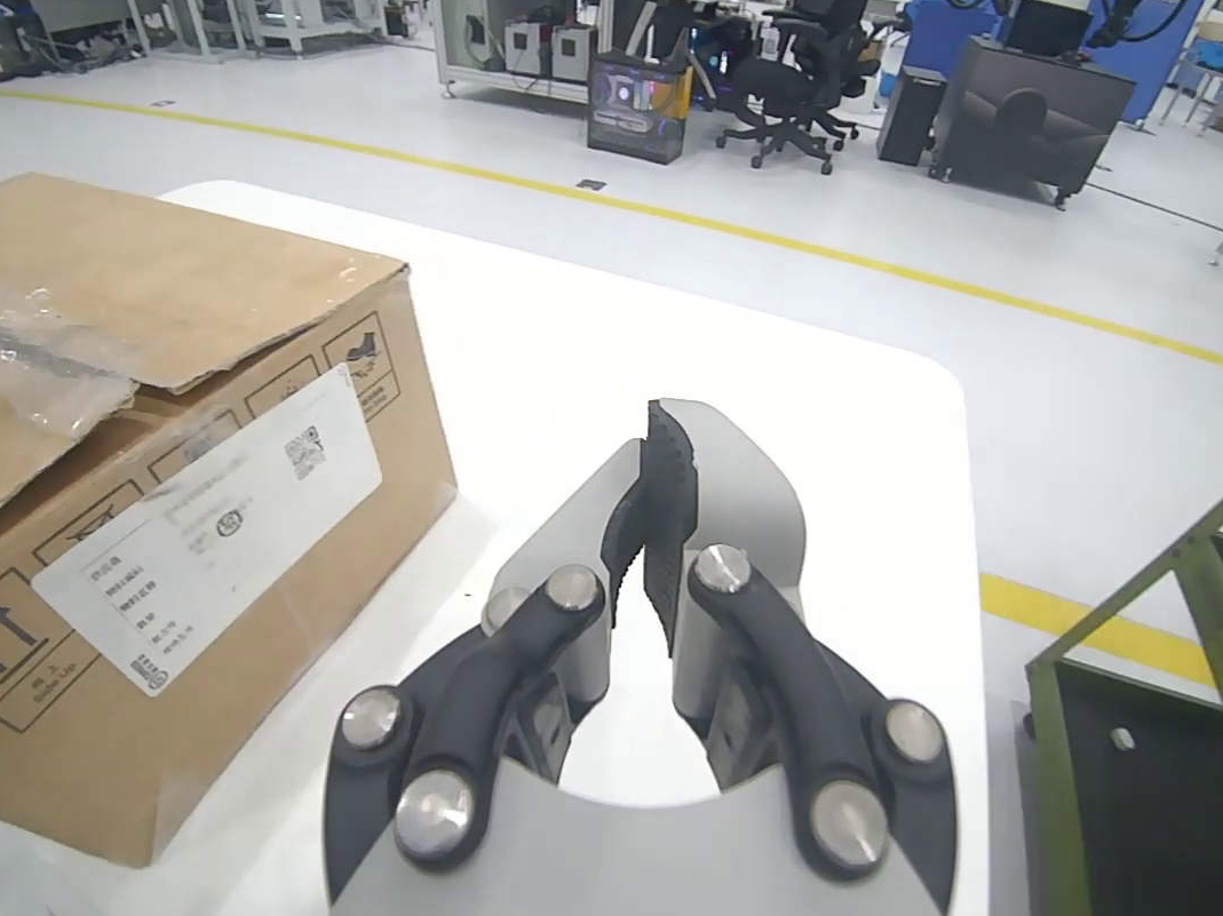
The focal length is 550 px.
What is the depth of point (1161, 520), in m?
1.408
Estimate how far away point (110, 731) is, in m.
0.183
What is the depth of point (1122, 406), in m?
1.750
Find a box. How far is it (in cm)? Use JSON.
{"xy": [164, 503], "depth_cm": 18.4}
